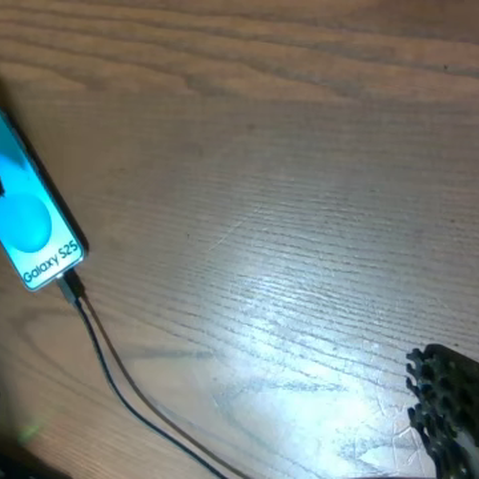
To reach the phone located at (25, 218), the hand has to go left.
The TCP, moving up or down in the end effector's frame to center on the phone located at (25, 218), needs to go 6.4 centimetres down.
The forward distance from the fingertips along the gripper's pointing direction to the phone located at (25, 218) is 26.1 centimetres.
